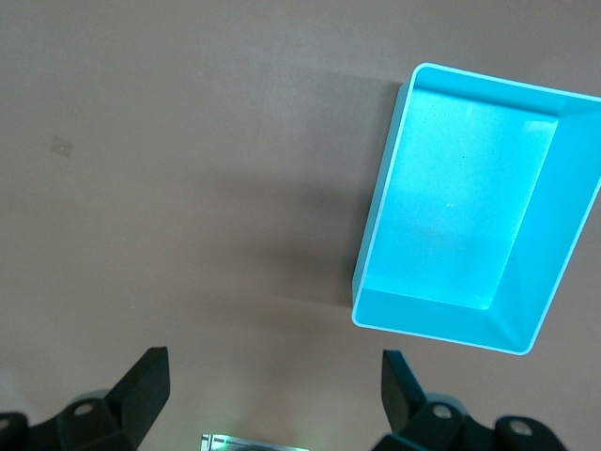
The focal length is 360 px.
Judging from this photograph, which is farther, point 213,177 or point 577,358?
point 577,358

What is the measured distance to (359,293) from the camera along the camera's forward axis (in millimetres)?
453

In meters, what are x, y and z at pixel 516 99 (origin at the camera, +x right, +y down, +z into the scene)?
(0.265, -0.159, 0.448)

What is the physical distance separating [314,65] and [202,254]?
31.4 cm

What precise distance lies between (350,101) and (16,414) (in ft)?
1.525

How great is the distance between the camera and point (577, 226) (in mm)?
428

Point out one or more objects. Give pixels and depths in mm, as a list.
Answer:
- box (373, 221): 454 mm

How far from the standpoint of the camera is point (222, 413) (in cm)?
63.4

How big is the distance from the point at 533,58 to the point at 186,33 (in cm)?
45.3

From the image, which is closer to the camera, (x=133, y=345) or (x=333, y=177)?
(x=333, y=177)

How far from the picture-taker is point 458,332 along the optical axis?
49.4cm

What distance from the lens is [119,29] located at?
0.471 meters

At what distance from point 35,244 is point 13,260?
0.048m

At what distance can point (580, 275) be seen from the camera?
0.545 metres

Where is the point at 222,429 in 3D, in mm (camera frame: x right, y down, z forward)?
(-144, 362, 644)

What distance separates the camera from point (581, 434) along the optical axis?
62.3 centimetres

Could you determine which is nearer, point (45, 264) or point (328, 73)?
point (328, 73)

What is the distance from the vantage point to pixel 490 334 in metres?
0.503
